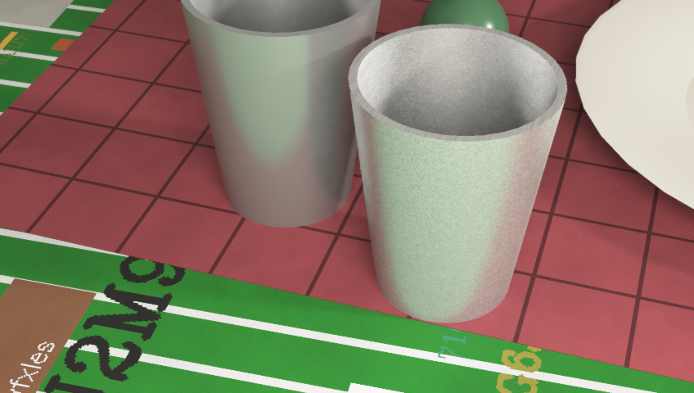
For the point at (309, 51) versus the point at (159, 58), closer to the camera is the point at (309, 51).
The picture puts the cup at (451, 183) at a depth of 369mm.
The picture puts the point at (528, 167) at a depth of 375mm.
The distance between the lens and the point at (248, 209) is 461mm.
The 3D distance between the point at (309, 51) and the cup at (451, 183) comes to 74mm.
The distance separating the point at (210, 11) and the point at (159, 58) is roughly 124mm.
The point at (329, 321) appears at a camera distance of 421mm.
